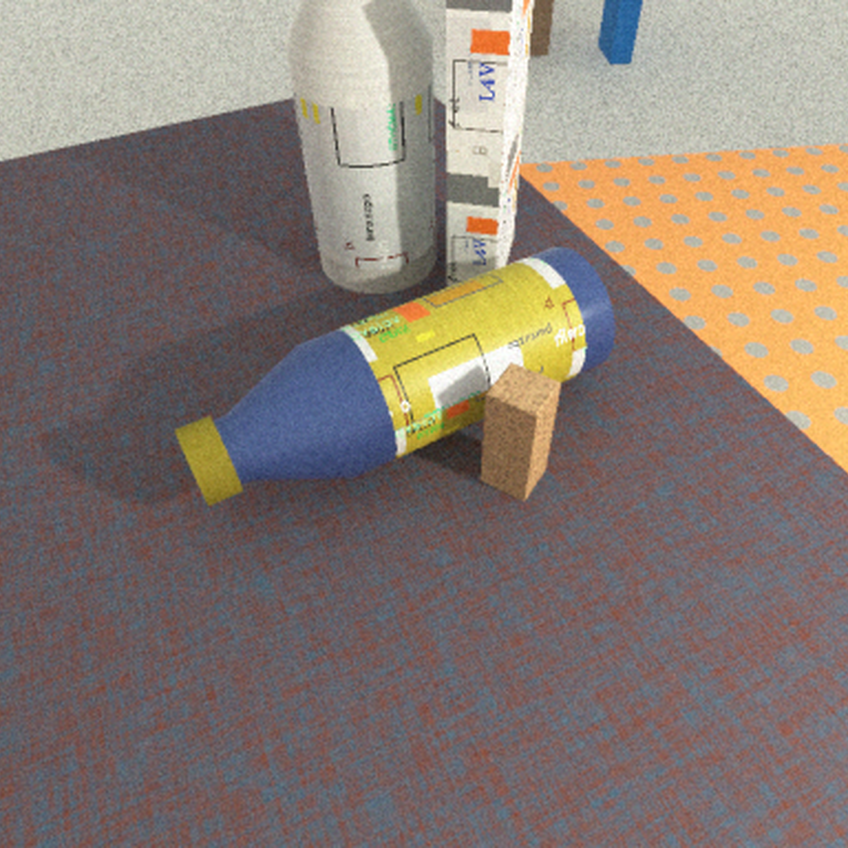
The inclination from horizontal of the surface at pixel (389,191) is 90°.
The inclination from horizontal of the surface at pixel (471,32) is 90°.
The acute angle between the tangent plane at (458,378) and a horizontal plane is 58°.
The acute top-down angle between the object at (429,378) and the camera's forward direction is 62°.
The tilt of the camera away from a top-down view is 41°.
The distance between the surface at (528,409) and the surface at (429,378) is 0.04 m.
